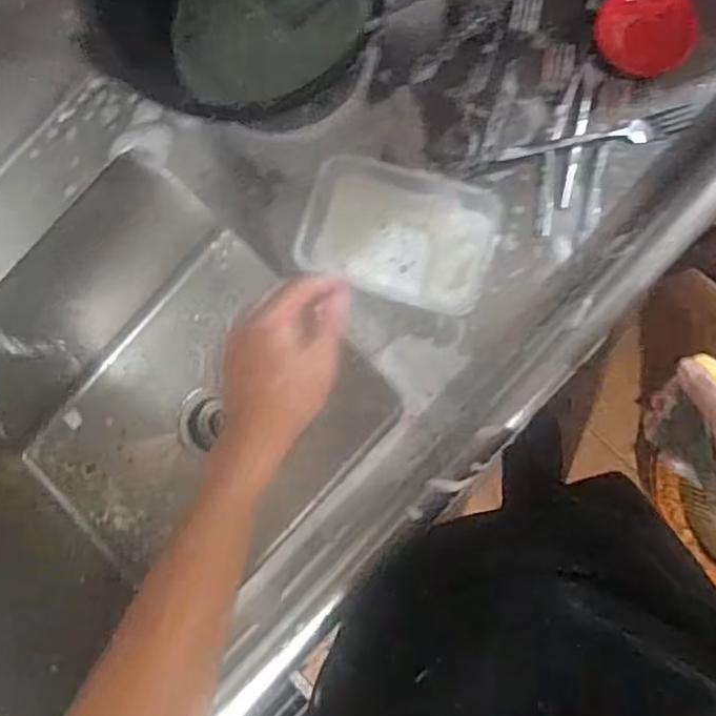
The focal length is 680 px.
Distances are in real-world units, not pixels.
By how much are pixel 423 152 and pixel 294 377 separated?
0.968 feet

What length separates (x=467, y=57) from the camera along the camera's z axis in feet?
2.101

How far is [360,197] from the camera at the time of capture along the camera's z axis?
0.635 m

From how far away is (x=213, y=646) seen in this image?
0.442m

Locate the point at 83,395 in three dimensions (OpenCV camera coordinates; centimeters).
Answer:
(-40.9, 5.0, 102.5)

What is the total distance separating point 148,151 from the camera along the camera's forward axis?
68.2cm

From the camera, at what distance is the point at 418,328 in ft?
2.129

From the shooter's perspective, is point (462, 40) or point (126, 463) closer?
point (462, 40)

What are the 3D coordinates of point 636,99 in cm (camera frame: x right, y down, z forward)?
(26.1, -24.4, 61.2)

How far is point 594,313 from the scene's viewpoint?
0.569m

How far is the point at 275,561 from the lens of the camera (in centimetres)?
65.8

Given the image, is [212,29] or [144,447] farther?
[144,447]

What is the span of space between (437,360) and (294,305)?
7.71 inches

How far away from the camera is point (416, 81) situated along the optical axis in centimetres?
64.6

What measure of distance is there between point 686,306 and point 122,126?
1.111 meters

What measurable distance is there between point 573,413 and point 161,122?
101.9cm

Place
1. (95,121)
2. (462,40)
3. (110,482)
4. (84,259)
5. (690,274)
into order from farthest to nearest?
1. (690,274)
2. (110,482)
3. (84,259)
4. (95,121)
5. (462,40)

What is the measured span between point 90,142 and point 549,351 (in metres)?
0.519

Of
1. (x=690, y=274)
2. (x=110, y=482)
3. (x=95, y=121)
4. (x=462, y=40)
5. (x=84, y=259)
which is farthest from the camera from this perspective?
(x=690, y=274)

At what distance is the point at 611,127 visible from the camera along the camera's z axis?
61.8cm

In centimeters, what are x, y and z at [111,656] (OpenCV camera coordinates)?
(-14.7, 17.6, 42.9)

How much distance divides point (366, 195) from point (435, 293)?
116 millimetres

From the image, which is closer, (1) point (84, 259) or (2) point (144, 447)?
(1) point (84, 259)
